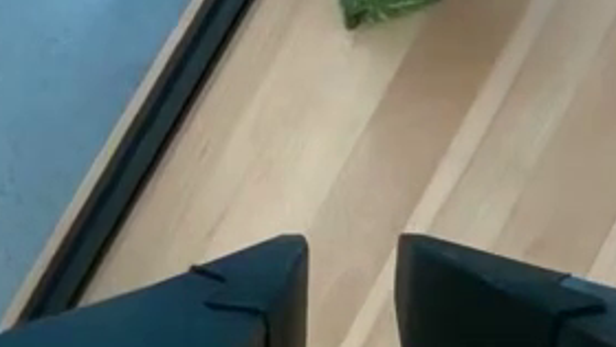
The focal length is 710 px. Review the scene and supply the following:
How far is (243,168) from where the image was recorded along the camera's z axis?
1.353 ft

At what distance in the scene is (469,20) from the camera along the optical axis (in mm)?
408

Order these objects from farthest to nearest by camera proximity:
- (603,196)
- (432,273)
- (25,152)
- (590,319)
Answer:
1. (25,152)
2. (603,196)
3. (432,273)
4. (590,319)

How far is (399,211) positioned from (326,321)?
7.1cm

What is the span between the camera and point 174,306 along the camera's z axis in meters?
0.070

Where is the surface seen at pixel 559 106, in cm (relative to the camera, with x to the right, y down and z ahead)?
(13.7, -3.7, 38.9)

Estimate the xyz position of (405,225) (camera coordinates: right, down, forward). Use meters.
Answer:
(0.053, 0.028, 0.390)

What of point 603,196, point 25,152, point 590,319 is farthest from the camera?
point 25,152

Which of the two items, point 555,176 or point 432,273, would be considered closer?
point 432,273

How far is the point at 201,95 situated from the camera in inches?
16.77

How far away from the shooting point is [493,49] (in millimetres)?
402

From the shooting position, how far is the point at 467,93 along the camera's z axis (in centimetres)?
39.9

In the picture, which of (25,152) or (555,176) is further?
(25,152)

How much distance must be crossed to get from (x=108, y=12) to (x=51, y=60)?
0.143m

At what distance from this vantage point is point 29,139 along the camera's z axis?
4.289 ft

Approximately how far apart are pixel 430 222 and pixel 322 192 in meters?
0.062

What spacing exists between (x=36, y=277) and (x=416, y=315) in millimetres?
362

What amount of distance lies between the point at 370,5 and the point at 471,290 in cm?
31.7

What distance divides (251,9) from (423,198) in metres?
0.155

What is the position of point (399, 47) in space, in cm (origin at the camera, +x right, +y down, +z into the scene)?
(5.2, -7.3, 41.1)

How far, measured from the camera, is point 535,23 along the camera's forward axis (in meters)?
0.401

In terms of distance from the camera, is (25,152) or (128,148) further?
(25,152)

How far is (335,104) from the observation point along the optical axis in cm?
41.1
